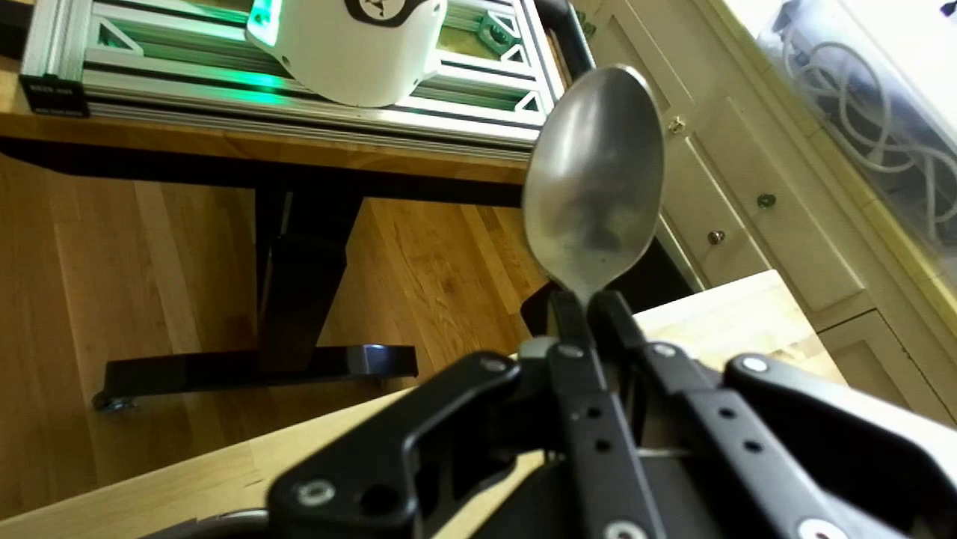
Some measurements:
Side to side, the width of the silver spoon is about 42 mm.
The silver spoon sits 165 mm from the camera.
From one end to the other, the silver spoon is roughly 68 mm.
